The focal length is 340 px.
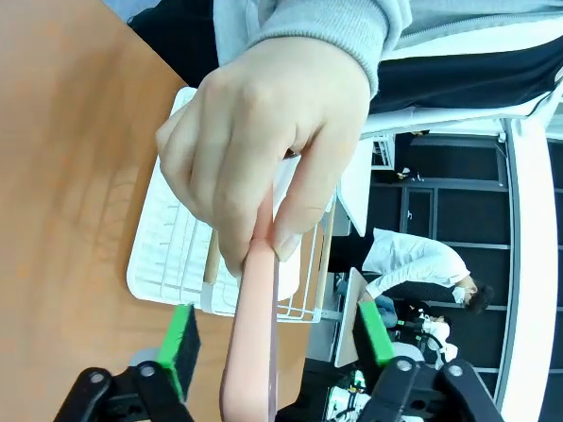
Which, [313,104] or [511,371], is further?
[511,371]

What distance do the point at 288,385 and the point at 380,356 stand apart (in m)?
0.931

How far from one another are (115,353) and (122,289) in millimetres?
85

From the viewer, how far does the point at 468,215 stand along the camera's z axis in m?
4.208

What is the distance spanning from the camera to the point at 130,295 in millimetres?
406

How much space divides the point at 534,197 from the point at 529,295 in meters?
1.273

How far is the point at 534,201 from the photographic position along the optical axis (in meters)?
3.674

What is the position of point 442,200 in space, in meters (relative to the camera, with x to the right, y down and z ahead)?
(2.233, -0.156, 4.403)

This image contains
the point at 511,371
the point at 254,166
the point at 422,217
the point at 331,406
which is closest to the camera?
the point at 254,166

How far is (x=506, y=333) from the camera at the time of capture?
3.617 meters

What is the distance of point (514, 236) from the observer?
150.16 inches

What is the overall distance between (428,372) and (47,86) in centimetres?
39.0

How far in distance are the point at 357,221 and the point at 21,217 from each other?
4.430 feet

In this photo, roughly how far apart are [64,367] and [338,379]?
1912 millimetres

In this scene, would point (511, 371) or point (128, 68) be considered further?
point (511, 371)

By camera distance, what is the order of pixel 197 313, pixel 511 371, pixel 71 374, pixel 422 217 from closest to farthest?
pixel 71 374
pixel 197 313
pixel 511 371
pixel 422 217

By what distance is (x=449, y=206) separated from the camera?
435.2 cm

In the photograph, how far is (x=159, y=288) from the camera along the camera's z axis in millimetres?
451

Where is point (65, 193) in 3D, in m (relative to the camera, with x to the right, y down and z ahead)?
(-0.230, -0.021, 0.316)

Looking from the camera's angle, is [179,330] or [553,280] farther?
[553,280]

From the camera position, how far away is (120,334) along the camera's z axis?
384 mm

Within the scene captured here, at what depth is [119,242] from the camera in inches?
15.34

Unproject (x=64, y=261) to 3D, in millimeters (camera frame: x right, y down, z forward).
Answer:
(-233, 52, 315)
